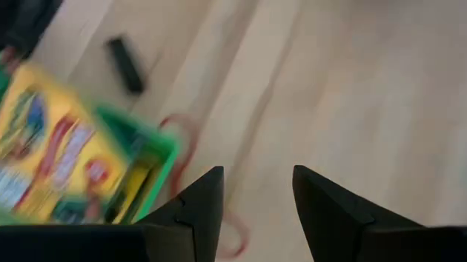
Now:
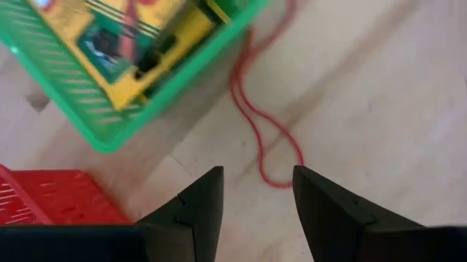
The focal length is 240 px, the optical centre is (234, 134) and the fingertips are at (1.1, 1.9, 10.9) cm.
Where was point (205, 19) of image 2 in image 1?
[143, 171]
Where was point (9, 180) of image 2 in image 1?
out of view
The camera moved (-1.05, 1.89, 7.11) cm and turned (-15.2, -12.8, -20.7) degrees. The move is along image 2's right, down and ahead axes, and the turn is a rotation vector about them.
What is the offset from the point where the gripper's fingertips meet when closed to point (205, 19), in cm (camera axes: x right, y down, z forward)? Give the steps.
Same point in image 1: (143, 171)
Lens distortion: small
With the camera's turn undone = (143, 171) rotated by (15.2, 12.8, 20.7) degrees = (203, 84)
Disparity in y = 84 - 19 = 65 px
Pixels from centre = 84 - 134 = -50 px
Depth = (focal length * move down - pixels from centre * move ahead) / disparity = (240 * 1.89 - (-50) * 7.11) / 65 = (453.6 - (-355.5)) / 65 = 809.1 / 65 = 12.4 cm
Right of the camera = (x - centre x) * depth / focal length = (205 - 234) * 12.4 / 240 = -1.5 cm
Down from the camera = (y - centre y) * depth / focal length = (19 - 134) * 12.4 / 240 = -5.9 cm
From the fingertips = (right, down, depth) - fingertips = (-1.5, -5.9, 12.4) - (1.1, 1.9, 10.9) = (-2.6, -7.8, 1.5) cm
Would the fingertips close on that exact spot? no
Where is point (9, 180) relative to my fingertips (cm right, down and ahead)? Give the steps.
Same point in image 1: out of view, so can't triangulate
Estimated depth: about 12.4 cm
Right of the camera: about -11.8 cm
Down from the camera: about 2.5 cm
From the fingertips = (right, down, depth) - fingertips = (-11.8, 2.5, 12.4) - (1.1, 1.9, 10.9) = (-12.9, 0.6, 1.5) cm
Would the fingertips close on that exact spot? no
